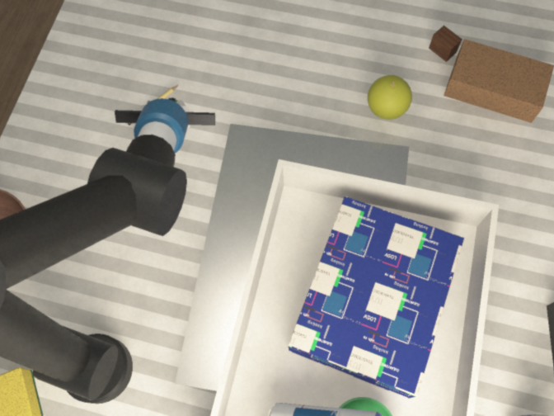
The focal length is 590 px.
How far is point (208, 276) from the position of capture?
833 millimetres

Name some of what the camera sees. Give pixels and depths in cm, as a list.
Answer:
- box [377,297]: 75.0 cm
- block [445,43]: 91.6 cm

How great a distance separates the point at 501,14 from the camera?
97.6cm

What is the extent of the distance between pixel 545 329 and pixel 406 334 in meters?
0.211

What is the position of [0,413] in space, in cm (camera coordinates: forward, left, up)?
(74.2, 35.0, -26.0)

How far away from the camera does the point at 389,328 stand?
28.99 inches

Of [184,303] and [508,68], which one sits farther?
[508,68]

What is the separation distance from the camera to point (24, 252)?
445 mm

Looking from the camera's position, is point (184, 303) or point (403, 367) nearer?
point (403, 367)

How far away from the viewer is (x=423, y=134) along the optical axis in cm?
90.3

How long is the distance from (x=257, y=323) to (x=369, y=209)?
0.218 metres

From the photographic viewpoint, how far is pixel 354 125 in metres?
0.913

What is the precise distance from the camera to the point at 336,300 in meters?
0.751

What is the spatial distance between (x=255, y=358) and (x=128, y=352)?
0.171m

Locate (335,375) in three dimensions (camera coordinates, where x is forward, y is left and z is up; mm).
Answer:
(777, -77, -222)

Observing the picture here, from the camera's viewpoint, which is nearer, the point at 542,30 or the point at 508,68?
the point at 508,68

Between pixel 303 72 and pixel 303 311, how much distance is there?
1.329ft

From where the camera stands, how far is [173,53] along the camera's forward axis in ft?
3.185
